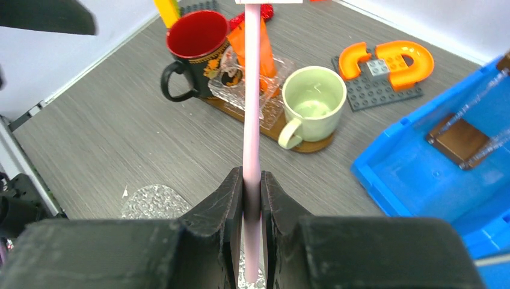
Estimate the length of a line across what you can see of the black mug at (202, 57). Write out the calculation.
True size ~ 7.8 cm
Edge pixels: (171, 53), (222, 60)
Size in the image = sqrt((222 - 171)**2 + (60 - 53)**2) = 51 px
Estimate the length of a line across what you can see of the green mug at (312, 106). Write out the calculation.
True size ~ 11.3 cm
Edge pixels: (310, 141), (316, 66)
Size in the image = sqrt((316 - 310)**2 + (141 - 66)**2) = 75 px
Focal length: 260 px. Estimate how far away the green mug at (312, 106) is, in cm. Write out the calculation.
Depth = focal length * true size / size in the image = 260 * 11.3 / 75 = 39.2 cm
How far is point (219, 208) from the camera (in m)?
0.09
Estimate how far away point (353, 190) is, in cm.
41.0
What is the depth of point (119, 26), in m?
0.69
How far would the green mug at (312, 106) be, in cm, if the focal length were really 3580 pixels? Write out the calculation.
Depth = focal length * true size / size in the image = 3580 * 11.3 / 75 = 539.4 cm
